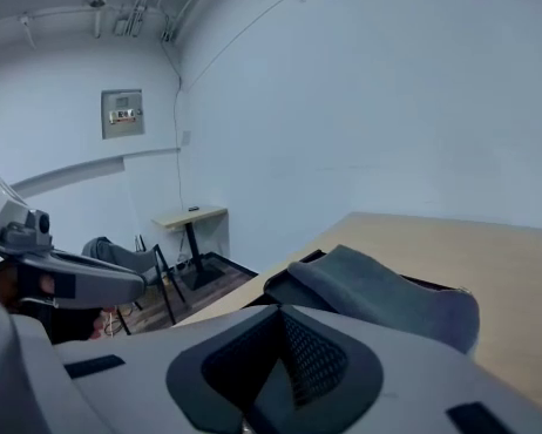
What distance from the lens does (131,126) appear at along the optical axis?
4.922 feet

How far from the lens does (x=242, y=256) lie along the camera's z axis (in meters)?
1.700

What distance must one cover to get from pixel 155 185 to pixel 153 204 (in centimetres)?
20.7

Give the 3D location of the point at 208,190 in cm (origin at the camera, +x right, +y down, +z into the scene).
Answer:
(-64.5, -26.9, 177.4)

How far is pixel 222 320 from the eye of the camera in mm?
87

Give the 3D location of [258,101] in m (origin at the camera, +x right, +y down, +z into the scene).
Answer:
(-0.091, -0.751, 1.036)

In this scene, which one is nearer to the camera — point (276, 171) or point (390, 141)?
point (390, 141)

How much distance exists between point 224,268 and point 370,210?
166.2cm

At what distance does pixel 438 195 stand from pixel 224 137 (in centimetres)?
145.9

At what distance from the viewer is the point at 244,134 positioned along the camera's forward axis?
47.48 inches

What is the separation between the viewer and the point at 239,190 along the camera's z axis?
1.418 m

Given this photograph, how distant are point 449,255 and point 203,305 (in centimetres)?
162.3

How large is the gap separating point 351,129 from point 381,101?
18.4cm

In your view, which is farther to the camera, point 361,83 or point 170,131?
point 170,131

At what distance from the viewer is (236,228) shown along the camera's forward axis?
1618 mm

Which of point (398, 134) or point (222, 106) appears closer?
point (398, 134)

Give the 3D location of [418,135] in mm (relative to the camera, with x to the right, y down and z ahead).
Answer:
(573, -324, 526)

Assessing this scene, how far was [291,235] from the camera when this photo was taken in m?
1.177

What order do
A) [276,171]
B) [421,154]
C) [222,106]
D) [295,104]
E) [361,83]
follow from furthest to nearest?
[222,106], [276,171], [295,104], [361,83], [421,154]

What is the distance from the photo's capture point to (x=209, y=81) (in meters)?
1.322

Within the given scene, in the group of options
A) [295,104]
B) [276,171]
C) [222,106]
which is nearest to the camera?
[295,104]

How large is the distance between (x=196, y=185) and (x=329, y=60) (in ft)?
5.686

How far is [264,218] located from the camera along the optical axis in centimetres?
131.5
